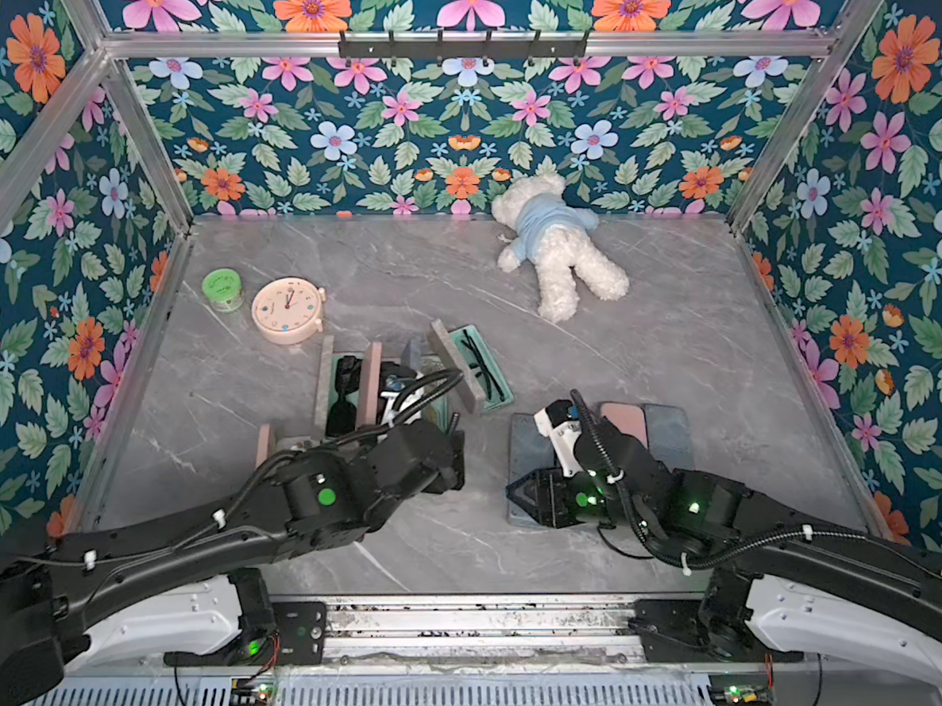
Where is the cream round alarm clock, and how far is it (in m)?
(287, 310), 1.047 m
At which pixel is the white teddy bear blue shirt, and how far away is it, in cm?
(545, 226), 108.2 cm
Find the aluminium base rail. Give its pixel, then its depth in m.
(414, 635), 0.763 m
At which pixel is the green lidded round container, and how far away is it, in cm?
(222, 287), 105.1 cm
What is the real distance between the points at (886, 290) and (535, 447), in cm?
58.2
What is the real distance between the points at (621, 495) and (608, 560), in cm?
27.1
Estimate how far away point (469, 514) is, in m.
0.845
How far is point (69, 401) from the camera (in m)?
0.904
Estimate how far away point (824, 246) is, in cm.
101.3
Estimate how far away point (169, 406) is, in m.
0.960
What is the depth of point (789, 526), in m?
0.527
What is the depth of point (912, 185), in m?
0.830
